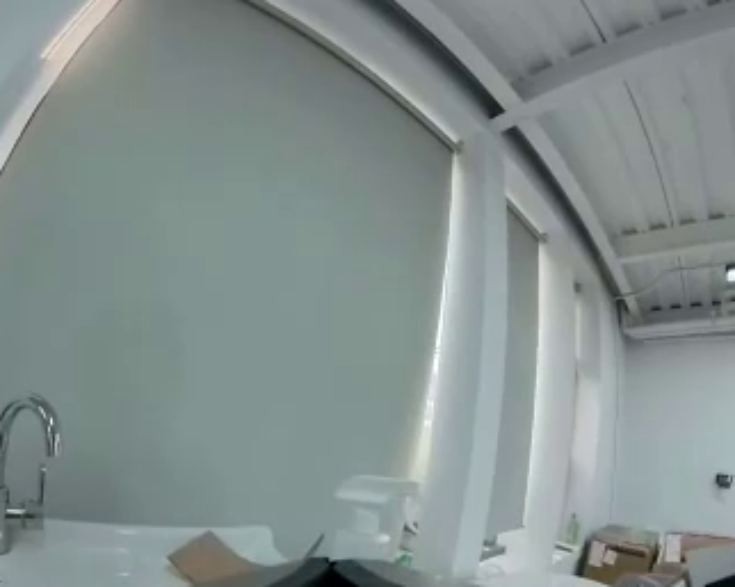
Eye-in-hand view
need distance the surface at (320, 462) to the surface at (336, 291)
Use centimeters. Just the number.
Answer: 54.5
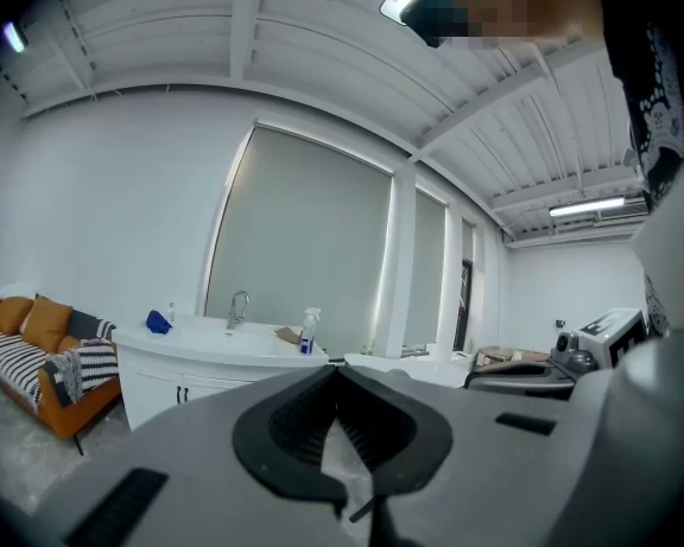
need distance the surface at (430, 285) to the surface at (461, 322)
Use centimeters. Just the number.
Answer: 107.7
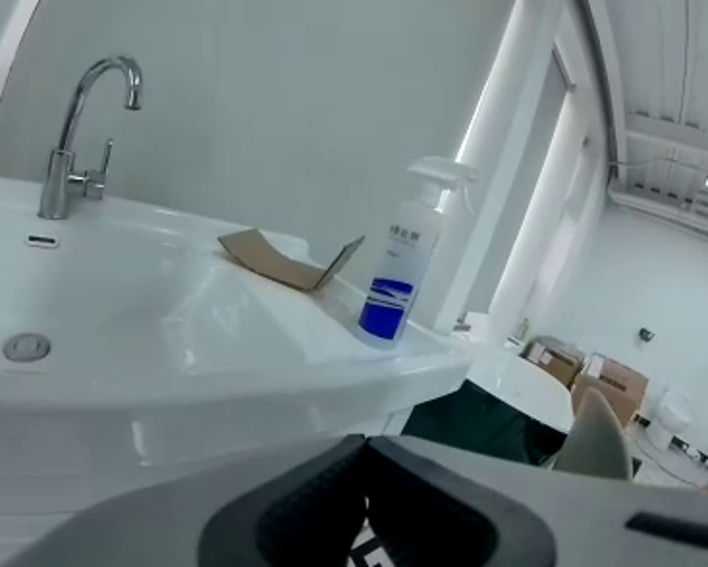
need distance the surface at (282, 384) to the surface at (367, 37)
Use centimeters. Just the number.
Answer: 99.2
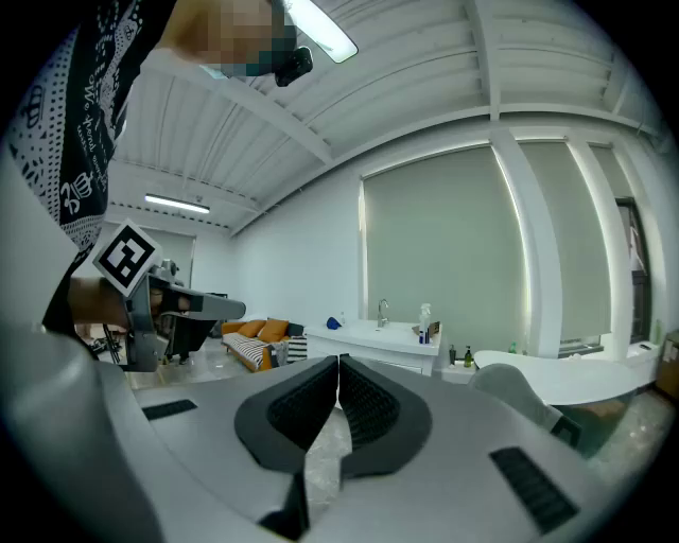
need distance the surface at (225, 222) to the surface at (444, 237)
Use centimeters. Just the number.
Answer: 467.8
